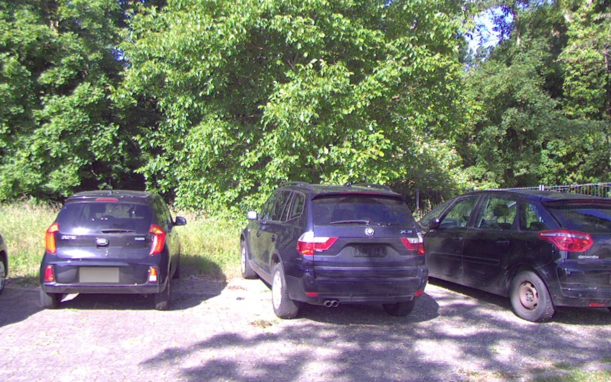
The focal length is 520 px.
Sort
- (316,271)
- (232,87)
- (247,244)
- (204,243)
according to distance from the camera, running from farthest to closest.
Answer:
(232,87) > (204,243) > (247,244) > (316,271)

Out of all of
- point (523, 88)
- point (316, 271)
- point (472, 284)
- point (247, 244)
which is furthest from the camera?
point (523, 88)

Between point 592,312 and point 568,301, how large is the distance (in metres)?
1.15

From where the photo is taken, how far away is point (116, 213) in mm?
6106

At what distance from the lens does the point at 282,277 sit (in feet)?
19.8

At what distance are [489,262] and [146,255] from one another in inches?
187

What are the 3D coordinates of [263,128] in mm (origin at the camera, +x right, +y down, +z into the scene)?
(-1235, -1758, 14961)

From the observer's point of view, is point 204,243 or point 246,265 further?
point 204,243

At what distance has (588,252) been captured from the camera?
666cm

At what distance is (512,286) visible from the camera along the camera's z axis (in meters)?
7.21

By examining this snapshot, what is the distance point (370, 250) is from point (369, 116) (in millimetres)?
9487

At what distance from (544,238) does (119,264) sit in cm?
529

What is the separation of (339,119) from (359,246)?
9.45 meters

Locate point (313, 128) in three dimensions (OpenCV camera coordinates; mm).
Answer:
(162, -1540, 13273)

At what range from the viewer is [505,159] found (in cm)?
2912

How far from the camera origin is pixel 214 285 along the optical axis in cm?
824

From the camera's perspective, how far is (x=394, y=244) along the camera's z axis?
6.09m

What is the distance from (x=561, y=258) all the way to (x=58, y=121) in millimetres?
14552

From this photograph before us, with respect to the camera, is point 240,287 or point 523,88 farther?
point 523,88

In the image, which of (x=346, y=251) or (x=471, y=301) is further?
(x=471, y=301)

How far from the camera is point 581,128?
999 inches

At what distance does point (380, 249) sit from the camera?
6.20 meters

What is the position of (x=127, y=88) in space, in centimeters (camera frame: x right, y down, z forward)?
(-569, -315, 1595)
